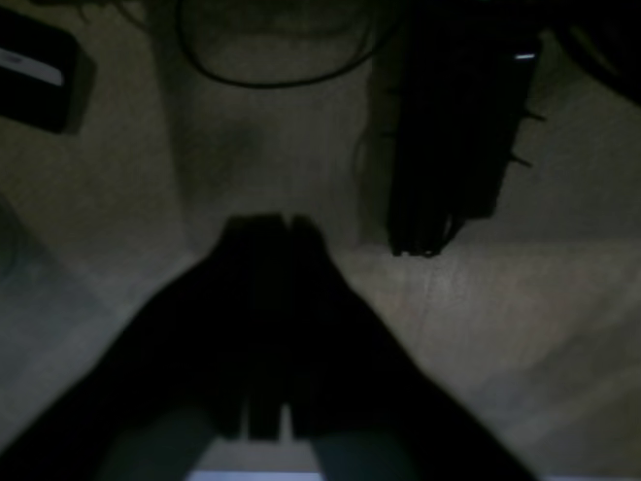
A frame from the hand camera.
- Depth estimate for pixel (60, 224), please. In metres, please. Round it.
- Somewhere near 0.73 m.
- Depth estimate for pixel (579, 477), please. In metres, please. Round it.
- Somewhere near 1.16 m.
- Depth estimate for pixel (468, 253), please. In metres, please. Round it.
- Somewhere near 0.78 m.
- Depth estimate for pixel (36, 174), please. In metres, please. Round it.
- Somewhere near 0.68 m.
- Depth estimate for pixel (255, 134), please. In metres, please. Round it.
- Somewhere near 0.66 m.
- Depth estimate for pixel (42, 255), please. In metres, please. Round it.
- Somewhere near 0.76 m.
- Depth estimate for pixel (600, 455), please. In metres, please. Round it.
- 1.10 m.
